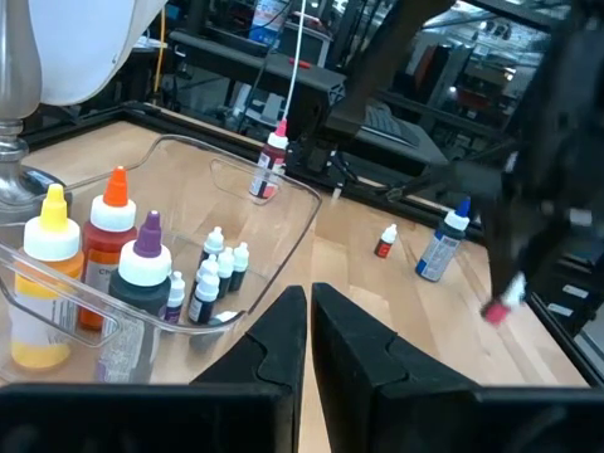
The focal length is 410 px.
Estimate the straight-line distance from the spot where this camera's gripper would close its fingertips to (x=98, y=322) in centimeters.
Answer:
14.5

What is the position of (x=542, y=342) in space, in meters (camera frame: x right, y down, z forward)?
(0.302, 0.146, 0.529)

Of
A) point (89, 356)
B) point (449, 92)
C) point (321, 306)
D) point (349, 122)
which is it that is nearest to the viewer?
point (321, 306)

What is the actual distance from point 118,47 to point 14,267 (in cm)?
20.0

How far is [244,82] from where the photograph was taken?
3.025 feet

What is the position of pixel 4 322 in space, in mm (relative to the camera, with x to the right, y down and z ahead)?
(-165, 53, 211)

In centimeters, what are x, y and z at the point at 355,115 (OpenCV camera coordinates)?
(8.7, -18.4, 68.2)

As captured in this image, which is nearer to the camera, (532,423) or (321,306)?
(532,423)

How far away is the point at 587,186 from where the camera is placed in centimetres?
29.3

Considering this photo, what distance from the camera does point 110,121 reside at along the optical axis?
719 mm

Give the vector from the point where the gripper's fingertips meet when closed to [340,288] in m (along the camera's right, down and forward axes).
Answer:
(0.041, 0.051, 0.362)

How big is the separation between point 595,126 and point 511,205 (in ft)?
0.236

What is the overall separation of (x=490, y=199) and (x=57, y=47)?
1.168ft

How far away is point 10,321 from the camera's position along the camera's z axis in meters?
0.210

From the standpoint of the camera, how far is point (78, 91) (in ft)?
1.035

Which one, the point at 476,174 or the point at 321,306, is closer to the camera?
the point at 321,306

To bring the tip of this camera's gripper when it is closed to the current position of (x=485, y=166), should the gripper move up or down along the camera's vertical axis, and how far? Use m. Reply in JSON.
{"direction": "up", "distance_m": 0.065}

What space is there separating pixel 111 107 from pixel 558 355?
806 millimetres

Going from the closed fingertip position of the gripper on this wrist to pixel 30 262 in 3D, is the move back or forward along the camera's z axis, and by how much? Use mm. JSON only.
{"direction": "forward", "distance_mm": 73}

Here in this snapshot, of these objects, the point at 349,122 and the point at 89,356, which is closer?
the point at 89,356

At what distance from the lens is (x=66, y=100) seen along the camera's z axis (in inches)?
12.52

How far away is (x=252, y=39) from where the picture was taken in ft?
3.206

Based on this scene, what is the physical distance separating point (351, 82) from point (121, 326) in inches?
22.37

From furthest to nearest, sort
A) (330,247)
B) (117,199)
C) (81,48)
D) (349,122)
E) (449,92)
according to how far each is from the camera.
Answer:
1. (449,92)
2. (349,122)
3. (330,247)
4. (81,48)
5. (117,199)

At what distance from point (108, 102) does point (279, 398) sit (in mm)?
838

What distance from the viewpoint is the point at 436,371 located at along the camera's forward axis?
6.2 cm

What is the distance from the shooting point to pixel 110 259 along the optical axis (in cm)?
24.6
